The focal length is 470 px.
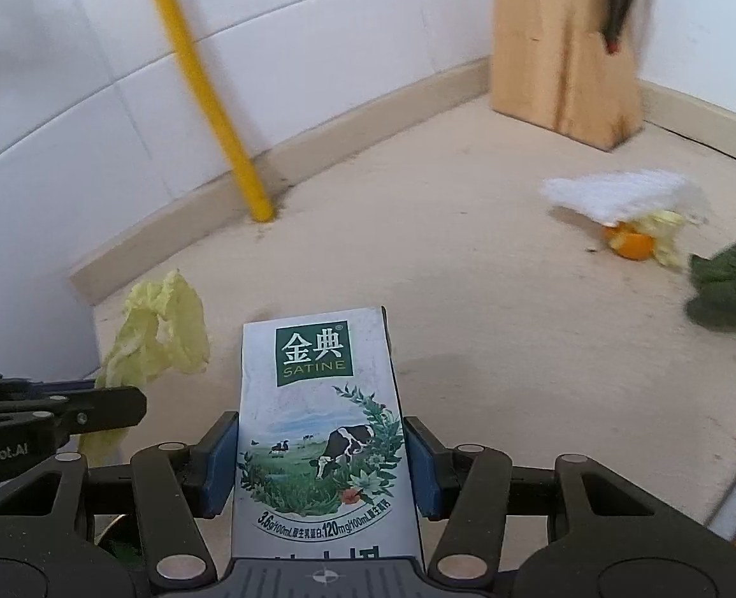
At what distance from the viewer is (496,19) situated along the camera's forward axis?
394 millimetres

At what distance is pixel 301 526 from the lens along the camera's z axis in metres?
0.108

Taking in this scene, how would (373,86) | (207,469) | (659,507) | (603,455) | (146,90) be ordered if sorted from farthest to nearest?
(373,86)
(146,90)
(603,455)
(207,469)
(659,507)

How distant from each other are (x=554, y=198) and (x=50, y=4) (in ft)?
1.342

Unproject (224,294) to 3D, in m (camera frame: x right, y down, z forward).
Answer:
(-0.110, -0.004, 0.356)

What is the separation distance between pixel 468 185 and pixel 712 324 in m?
0.226

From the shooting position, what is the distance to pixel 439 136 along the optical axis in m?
0.464

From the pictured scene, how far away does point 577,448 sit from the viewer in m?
0.207

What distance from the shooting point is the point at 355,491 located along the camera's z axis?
115 mm

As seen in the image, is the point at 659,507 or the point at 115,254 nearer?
the point at 659,507

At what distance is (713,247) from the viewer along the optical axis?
0.273m

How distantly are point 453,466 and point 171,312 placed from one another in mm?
188

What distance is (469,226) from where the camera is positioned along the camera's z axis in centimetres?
34.9

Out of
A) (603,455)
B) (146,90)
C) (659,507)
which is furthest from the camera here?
(146,90)

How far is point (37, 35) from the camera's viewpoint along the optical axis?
0.877 ft

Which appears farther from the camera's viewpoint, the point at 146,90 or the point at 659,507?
the point at 146,90

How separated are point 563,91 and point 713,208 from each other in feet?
0.562

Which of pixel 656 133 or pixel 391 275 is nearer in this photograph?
pixel 391 275

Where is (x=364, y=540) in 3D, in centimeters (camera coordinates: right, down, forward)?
(0.0, 5.9, 10.6)

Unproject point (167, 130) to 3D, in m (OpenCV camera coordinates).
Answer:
(-0.174, -0.151, 0.375)

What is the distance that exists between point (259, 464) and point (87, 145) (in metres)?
0.350

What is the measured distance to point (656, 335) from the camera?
0.238 meters

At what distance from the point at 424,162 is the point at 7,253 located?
39.6 centimetres
